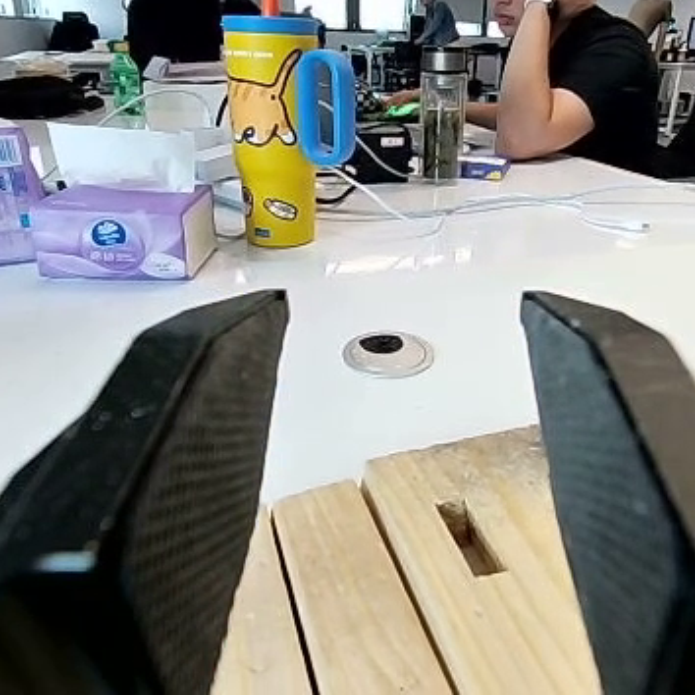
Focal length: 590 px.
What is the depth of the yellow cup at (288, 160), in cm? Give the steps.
Real size ~ 20.5 cm
Edges: (288, 18), (288, 246)
Apparent size = 246 - 18 = 228 px
Distance = focal length * real size / apparent size = 590 * 20.5 / 228 = 53.0 cm
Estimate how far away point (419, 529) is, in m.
0.22
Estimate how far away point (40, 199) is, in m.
0.51
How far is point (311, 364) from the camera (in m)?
0.37
